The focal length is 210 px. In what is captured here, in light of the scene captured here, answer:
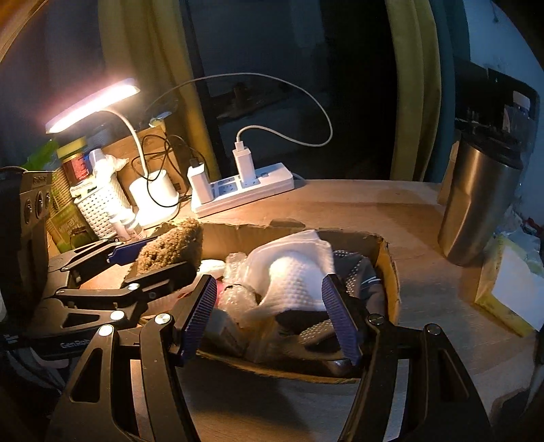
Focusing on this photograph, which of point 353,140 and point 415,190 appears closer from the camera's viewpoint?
point 415,190

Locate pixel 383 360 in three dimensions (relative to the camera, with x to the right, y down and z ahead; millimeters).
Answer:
(37, 45, 50)

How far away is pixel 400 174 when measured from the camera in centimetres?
69.2

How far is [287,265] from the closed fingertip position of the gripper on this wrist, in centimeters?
4.2

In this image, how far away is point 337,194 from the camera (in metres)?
0.34

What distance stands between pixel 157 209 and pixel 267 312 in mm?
325

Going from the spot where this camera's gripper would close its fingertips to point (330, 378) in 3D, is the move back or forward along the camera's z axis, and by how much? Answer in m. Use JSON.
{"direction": "back", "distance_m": 0.034}

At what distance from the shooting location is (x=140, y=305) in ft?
0.32

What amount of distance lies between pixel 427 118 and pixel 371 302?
0.78 metres

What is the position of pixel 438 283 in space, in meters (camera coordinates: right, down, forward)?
(0.200, 0.071, 0.180)

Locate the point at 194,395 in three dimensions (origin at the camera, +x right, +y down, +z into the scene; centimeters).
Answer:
(-7.2, 16.7, 14.3)

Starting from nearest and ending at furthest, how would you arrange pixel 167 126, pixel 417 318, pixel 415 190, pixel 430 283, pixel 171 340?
pixel 171 340 → pixel 417 318 → pixel 430 283 → pixel 415 190 → pixel 167 126

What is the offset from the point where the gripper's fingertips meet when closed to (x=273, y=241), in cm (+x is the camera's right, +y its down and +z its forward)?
(0.3, -2.0, 4.8)

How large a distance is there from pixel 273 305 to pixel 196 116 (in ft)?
1.46

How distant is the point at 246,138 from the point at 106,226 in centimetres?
51.5

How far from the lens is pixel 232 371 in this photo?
162 millimetres

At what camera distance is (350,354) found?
0.07 meters

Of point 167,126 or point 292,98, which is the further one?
point 292,98

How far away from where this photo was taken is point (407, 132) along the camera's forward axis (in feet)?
1.90

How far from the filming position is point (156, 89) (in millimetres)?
402

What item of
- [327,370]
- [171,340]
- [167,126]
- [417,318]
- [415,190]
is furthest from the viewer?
[167,126]

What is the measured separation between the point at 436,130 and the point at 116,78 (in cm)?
103.5

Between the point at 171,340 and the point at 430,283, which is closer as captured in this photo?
the point at 171,340

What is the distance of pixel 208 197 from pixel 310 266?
23.6 centimetres

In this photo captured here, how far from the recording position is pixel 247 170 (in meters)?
0.36

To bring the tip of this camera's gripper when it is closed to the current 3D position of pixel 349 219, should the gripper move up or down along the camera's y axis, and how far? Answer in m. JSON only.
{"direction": "up", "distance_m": 0.041}

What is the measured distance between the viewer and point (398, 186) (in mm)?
330
